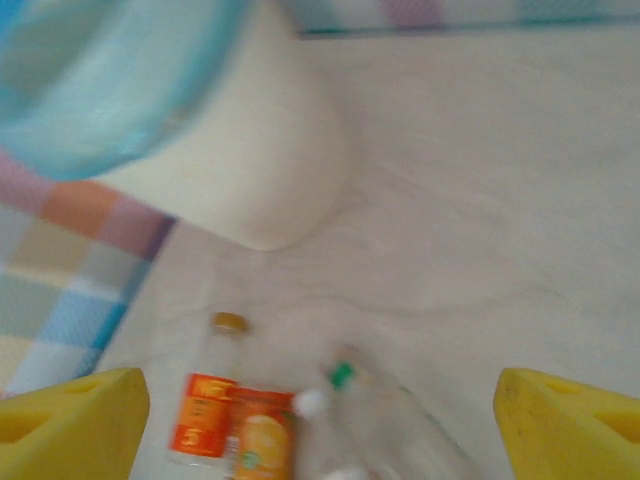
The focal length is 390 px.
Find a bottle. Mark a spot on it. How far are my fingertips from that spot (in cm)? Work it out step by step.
Where the fingertips would meet: pixel (321, 389), depth ≈ 9.3 cm
Bottle: pixel (203, 424), depth ≈ 39.2 cm
Forward = object depth - fingertip depth = 39.2 - 9.3 = 29.9 cm
Right of the fingertips ≈ -11.4 cm
Down from the fingertips ≈ 14.9 cm
Total distance = √(forward² + right² + down²) = √(29.9² + (-11.4)² + 14.9²) = 35.3 cm
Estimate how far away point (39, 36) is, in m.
0.396
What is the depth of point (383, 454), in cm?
34.5
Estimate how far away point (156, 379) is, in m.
0.530
